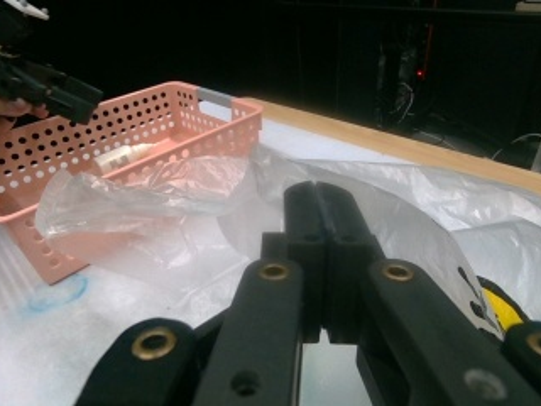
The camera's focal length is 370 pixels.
Q: For this photo, is the spot at pixel 125,305 or the spot at pixel 306,386 closer to the camera?
A: spot at pixel 306,386
Q: The spot at pixel 421,58 is less than 1.1 meters from camera, true?
A: no
Q: Given the spot at pixel 437,127 and the spot at pixel 369,85, return the one farther from the camera.
A: spot at pixel 437,127
Q: So how far away from us is the spot at pixel 46,39 in this picture (metres)? Number only.
A: 0.82
